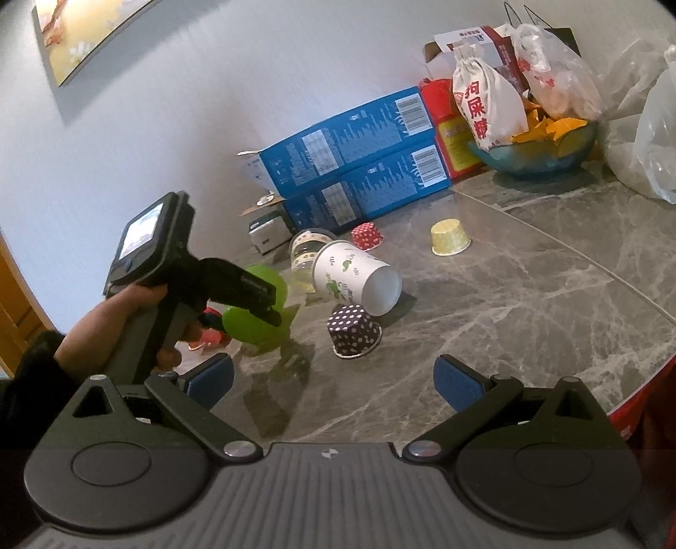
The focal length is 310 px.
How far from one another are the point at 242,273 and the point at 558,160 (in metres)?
0.434

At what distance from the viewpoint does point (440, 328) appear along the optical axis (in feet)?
0.848

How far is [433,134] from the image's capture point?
50.9cm

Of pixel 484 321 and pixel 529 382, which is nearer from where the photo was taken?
pixel 529 382

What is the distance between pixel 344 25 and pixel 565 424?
904mm

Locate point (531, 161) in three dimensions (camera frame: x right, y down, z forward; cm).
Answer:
(27.9, -17.4, 36.0)

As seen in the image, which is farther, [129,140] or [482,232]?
[129,140]

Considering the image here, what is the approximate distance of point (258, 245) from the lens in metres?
0.706

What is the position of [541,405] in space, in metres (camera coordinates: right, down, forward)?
(0.061, 0.036, 0.074)

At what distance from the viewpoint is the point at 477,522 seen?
0.115 feet

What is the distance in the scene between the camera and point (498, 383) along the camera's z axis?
8.5 cm

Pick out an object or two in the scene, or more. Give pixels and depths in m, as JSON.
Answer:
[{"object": "green cup", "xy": [244, 324], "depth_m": 0.355}]

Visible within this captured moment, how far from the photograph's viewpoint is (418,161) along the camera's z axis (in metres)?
0.533

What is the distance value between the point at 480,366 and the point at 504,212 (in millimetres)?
258

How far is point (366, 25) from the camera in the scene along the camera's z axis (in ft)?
2.022

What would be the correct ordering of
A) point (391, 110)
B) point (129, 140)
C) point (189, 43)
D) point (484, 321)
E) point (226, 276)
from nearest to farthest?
point (484, 321)
point (226, 276)
point (391, 110)
point (189, 43)
point (129, 140)

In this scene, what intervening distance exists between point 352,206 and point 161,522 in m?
0.571

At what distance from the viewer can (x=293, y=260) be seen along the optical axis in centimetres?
41.3
